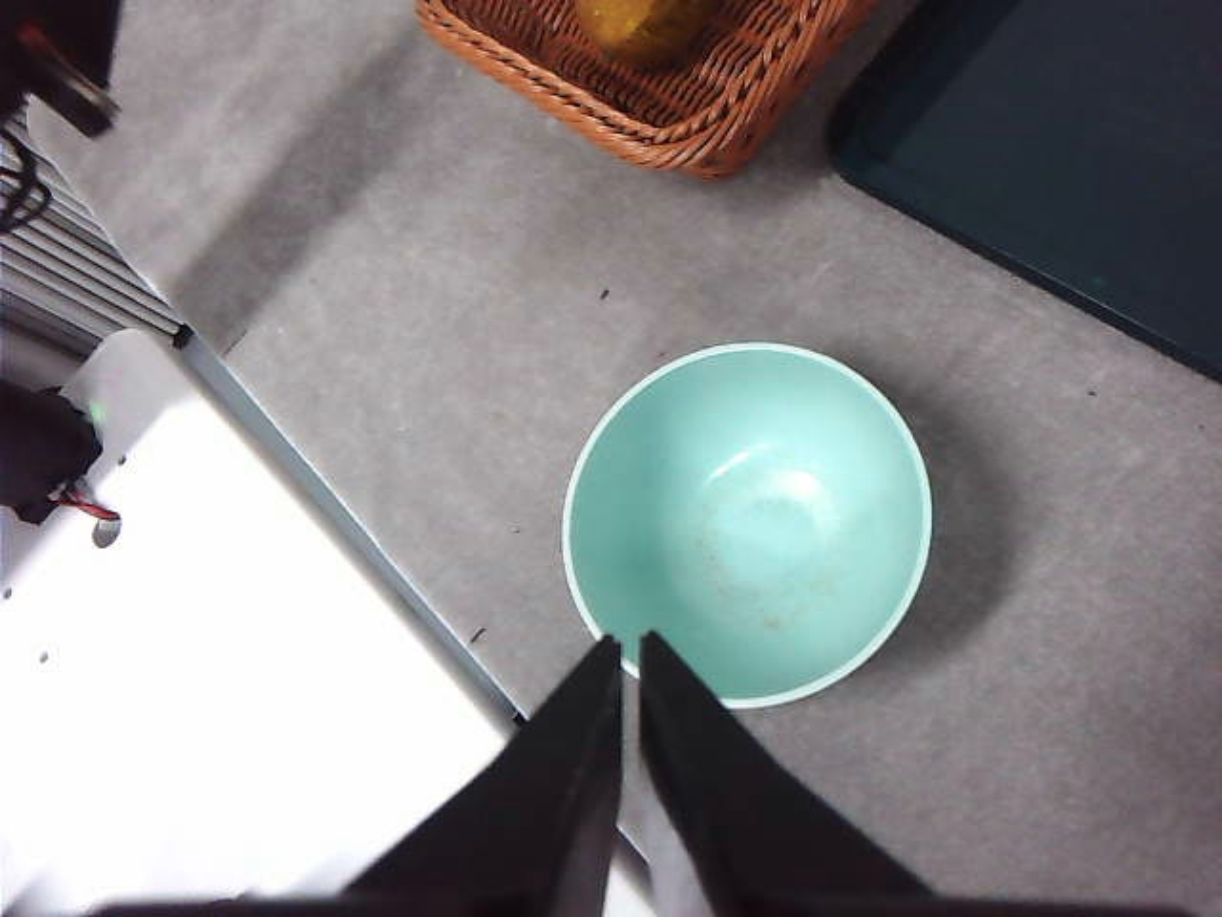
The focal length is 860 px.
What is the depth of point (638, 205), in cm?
39.3
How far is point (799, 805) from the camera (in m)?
0.078
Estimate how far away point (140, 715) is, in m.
0.401
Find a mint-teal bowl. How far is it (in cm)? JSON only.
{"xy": [749, 507], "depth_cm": 32.8}
